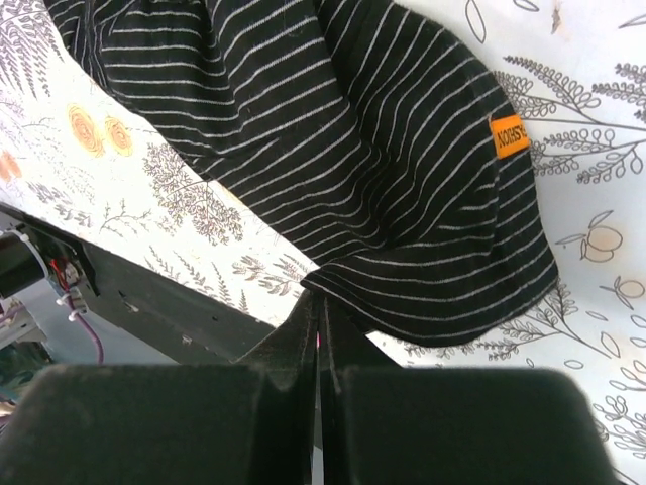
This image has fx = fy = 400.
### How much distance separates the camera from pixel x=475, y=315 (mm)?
125

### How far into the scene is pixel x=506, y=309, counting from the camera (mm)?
127

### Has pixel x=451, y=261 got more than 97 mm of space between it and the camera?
yes

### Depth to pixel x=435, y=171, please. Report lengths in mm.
128

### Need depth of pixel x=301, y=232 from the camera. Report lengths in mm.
173

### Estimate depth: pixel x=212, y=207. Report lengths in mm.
237

